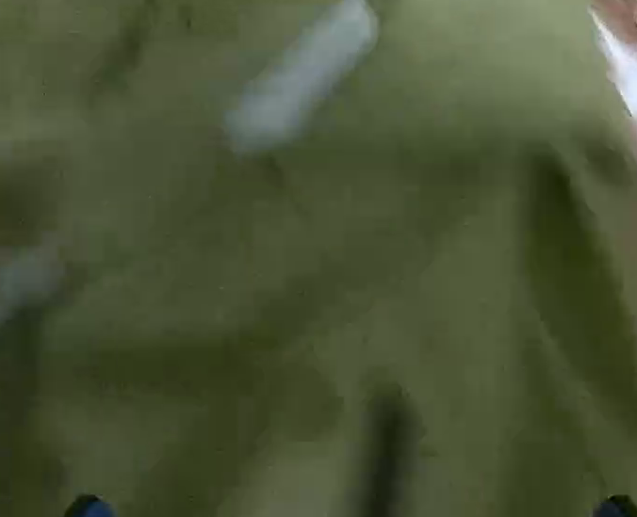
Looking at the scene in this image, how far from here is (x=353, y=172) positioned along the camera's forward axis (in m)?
0.267

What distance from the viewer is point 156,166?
280 millimetres

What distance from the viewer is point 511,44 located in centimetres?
29.6

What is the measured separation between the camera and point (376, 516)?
169mm

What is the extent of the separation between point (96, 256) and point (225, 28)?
13.8 centimetres

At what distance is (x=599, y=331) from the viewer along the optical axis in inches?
7.76

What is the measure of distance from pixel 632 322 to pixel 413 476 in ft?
0.341

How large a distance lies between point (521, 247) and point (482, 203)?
0.029 metres

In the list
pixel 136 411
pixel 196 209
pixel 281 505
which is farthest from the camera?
pixel 196 209

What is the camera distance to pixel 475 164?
262mm

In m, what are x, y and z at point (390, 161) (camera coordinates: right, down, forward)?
(0.033, -0.046, 0.268)

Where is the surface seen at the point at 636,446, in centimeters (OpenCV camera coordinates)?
(11.2, 6.3, 17.3)

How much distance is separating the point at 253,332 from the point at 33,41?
0.783ft

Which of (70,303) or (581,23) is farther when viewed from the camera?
(581,23)

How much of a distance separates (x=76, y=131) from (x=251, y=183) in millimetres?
106

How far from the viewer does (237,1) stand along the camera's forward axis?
0.974 feet

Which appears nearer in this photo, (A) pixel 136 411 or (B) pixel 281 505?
(B) pixel 281 505

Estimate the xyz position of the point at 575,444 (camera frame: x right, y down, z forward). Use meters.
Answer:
(0.088, 0.062, 0.177)

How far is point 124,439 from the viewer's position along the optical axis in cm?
21.3

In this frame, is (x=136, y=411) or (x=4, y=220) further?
(x=4, y=220)

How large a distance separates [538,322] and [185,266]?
0.152 m

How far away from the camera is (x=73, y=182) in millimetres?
277

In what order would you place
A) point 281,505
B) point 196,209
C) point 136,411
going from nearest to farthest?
point 281,505 → point 136,411 → point 196,209
